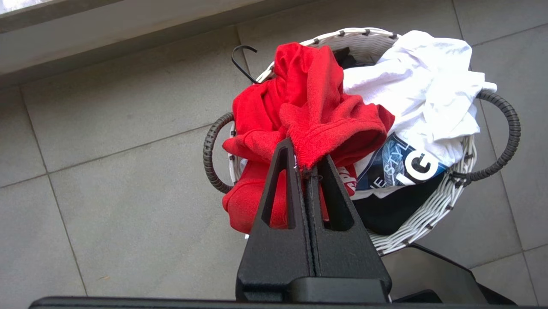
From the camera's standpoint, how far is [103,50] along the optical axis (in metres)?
0.70

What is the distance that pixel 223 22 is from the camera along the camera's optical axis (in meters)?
0.74

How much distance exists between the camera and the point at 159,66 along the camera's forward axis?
0.76m

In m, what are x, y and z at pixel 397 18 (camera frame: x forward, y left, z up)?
(0.778, -0.348, 0.396)

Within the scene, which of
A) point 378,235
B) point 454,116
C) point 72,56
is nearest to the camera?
point 454,116

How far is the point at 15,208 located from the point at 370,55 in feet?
3.22

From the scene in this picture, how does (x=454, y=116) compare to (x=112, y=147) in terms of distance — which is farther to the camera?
(x=112, y=147)

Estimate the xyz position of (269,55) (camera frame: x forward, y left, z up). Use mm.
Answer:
(772, 13, 289)

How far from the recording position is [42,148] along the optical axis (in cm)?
76.1

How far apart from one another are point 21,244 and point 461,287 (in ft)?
3.62

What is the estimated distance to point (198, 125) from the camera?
2.530 ft

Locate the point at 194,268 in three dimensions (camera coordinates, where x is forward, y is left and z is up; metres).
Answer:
(0.787, 0.227, -0.311)

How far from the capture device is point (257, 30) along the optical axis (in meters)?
0.77

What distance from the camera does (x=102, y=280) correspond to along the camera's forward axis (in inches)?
30.70

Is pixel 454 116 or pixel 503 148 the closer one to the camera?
pixel 454 116

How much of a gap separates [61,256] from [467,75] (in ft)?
3.40

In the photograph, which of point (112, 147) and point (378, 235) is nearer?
point (378, 235)

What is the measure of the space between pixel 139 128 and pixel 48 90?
268mm

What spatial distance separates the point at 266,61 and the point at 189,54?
0.696ft

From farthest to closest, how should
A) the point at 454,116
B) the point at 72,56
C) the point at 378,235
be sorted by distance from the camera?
the point at 72,56 → the point at 378,235 → the point at 454,116

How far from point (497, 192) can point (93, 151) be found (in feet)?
3.80

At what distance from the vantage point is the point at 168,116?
767 millimetres

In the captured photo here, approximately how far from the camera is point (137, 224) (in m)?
0.78
